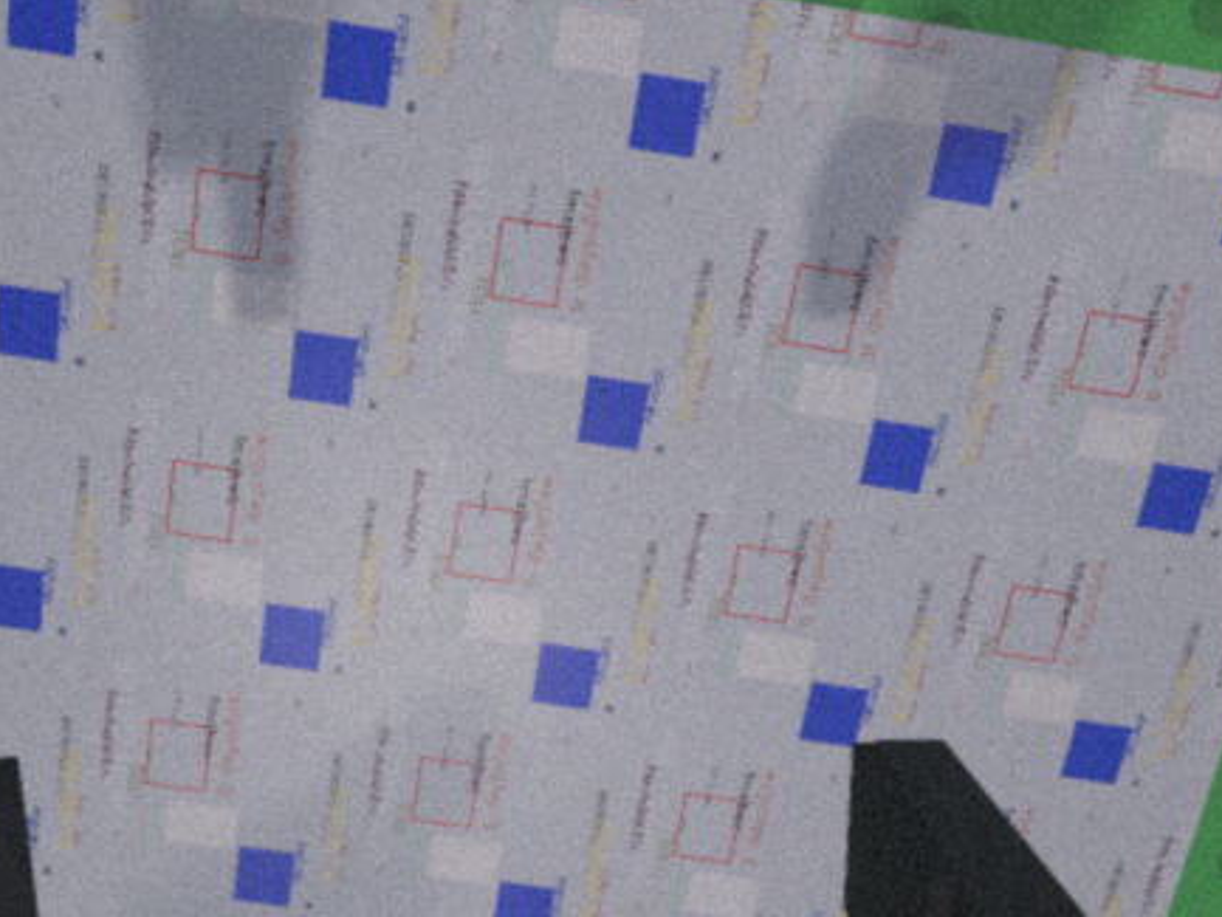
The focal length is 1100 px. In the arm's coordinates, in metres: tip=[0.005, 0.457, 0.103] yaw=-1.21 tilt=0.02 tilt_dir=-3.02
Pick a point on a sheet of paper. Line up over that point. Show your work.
Sheet of paper: pixel (506, 410)
Spot straight below the gripper: (479, 521)
Error right in the picture: about 0.006 m
Error up in the picture: about 0.022 m
Picture right, in the arm's axes = (cos(yaw), sin(yaw)) = (cos(-1.21), sin(-1.21)) = (0.353, -0.936)
Picture up, in the arm's axes = (-sin(yaw), cos(yaw)) = (0.936, 0.353)
Move = error right * picture right + error up * picture up = 0.006 * (0.353, -0.936) + 0.022 * (0.936, 0.353) = (0.023, 0.002) m
New position = tip + move = (0.005, 0.457) + (0.023, 0.002) = (0.028, 0.459) m
Length of the move = sqrt(0.023^2 + 0.002^2) = 0.023 m
Lined up already (within 0.02 m)? 0.023 >= 0.02, so no
